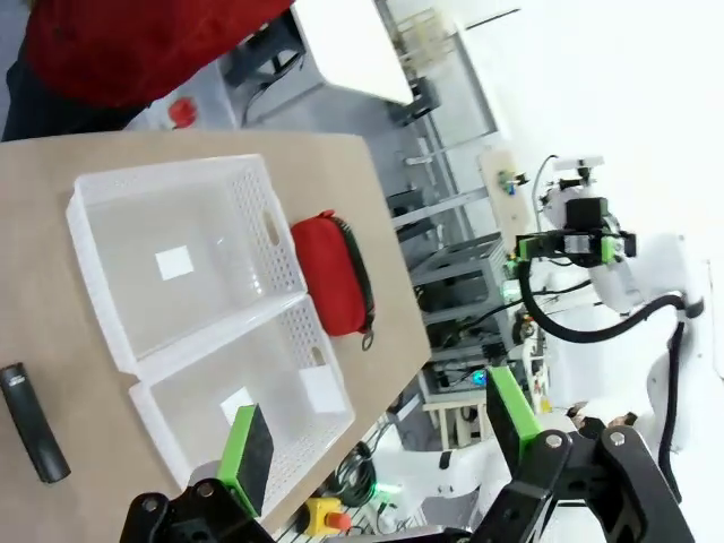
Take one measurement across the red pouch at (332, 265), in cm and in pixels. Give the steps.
Physical size ≈ 20.4 cm
Edge pixels: (316, 216), (354, 331)
Size in the image = sqrt((354 - 316)^2 + (331 - 216)^2) = 121 px
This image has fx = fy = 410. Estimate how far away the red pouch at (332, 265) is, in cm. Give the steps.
Depth = focal length * physical size / size in the image = 410 * 20.4 / 121 = 69.1 cm
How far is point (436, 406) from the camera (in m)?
2.742
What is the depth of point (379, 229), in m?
0.969
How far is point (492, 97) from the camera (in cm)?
285.8
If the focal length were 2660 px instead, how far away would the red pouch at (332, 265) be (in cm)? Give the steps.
Depth = focal length * physical size / size in the image = 2660 * 20.4 / 121 = 448.5 cm
